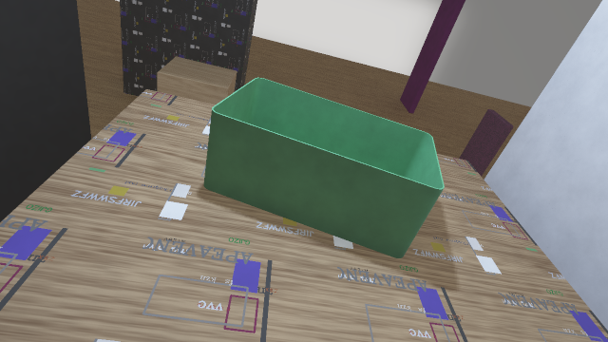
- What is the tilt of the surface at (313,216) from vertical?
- 0°
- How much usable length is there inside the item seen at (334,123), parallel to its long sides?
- 323 mm
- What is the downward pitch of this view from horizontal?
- 32°
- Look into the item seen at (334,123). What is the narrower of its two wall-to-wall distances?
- 185 mm
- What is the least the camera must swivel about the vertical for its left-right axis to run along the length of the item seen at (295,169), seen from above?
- 14°
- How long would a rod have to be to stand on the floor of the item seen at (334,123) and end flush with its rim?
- 128 mm
